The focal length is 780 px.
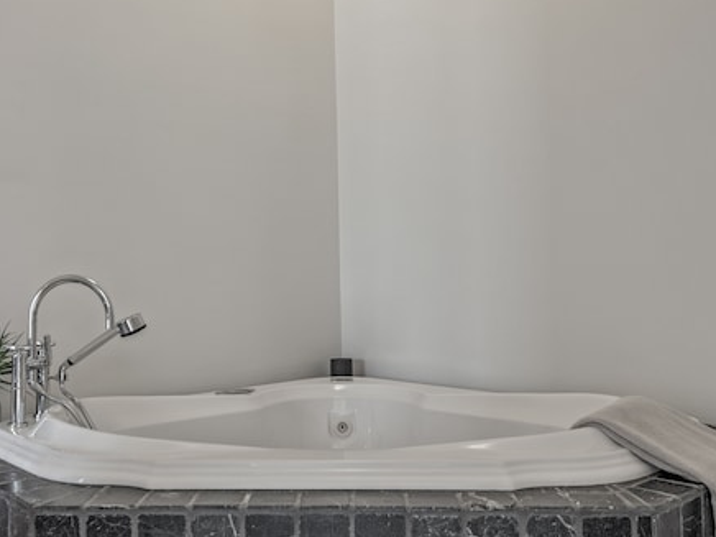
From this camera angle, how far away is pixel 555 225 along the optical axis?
2.34 metres

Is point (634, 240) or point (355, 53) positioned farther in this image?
point (355, 53)

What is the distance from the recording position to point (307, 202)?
2.86 m

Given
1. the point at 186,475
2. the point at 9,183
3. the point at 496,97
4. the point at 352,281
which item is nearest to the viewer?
the point at 186,475

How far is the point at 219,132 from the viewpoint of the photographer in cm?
260

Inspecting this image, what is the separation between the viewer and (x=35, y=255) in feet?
7.00

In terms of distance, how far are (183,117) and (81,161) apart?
40cm

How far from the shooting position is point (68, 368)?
203 centimetres

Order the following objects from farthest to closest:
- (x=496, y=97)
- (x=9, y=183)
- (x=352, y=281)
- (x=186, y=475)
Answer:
(x=352, y=281), (x=496, y=97), (x=9, y=183), (x=186, y=475)

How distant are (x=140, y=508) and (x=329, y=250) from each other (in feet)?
5.71

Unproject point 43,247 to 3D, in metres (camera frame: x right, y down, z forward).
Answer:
(-0.89, -0.06, 2.15)

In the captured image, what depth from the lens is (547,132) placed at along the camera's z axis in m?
2.36

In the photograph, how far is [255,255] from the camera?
268cm

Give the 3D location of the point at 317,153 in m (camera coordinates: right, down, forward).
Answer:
(-0.15, -0.43, 2.91)

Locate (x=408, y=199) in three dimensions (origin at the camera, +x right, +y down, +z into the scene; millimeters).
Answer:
(172, -240, 2736)

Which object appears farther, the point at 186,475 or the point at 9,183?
the point at 9,183

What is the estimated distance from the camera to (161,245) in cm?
243

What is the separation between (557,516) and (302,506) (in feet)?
1.33

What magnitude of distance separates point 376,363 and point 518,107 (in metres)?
1.02

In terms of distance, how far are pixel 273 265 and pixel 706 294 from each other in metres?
1.37

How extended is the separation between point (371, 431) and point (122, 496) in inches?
46.9

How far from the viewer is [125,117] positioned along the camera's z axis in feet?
7.73

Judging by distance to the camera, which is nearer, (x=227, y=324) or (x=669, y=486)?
(x=669, y=486)
